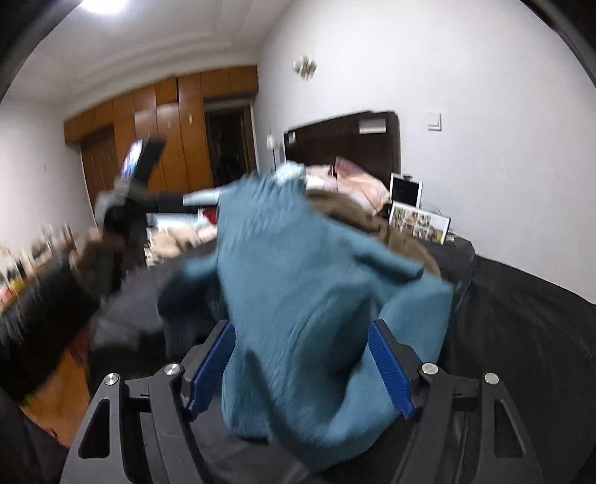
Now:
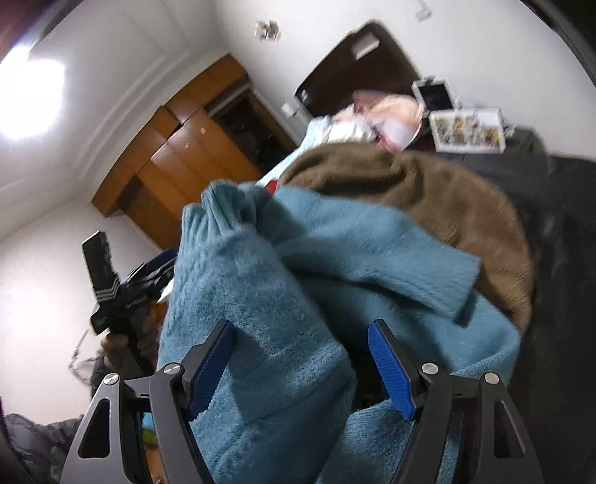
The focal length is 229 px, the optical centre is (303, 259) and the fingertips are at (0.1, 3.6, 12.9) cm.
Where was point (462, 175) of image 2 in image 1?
[413, 244]
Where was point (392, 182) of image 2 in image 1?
[371, 231]
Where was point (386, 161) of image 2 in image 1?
[369, 218]
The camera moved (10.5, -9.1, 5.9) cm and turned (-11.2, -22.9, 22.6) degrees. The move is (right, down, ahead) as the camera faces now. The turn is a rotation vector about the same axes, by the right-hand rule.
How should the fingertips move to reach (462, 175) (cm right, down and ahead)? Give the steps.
Match in image 1: (413, 244)
Lens distortion: too large to triangulate
Depth by eye: about 17.4 cm
Right of the camera: about 15.6 cm
Down from the camera: about -8.3 cm
Offset = (right, down, depth) - fingertips = (15.6, -8.3, 17.4) - (0.1, 3.6, 12.9) = (15.5, -11.9, 4.5) cm
Between the fingers? no
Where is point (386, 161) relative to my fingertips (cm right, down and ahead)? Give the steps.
Match in image 1: (369, 218)
Lens distortion: too large to triangulate
Depth by eye: about 23.5 cm
Right of the camera: about 9.5 cm
Down from the camera: about -11.4 cm
Offset = (right, down, depth) - fingertips = (9.5, -11.4, 23.5) - (0.1, 3.6, 12.9) = (9.4, -15.0, 10.6) cm
Between the fingers? no
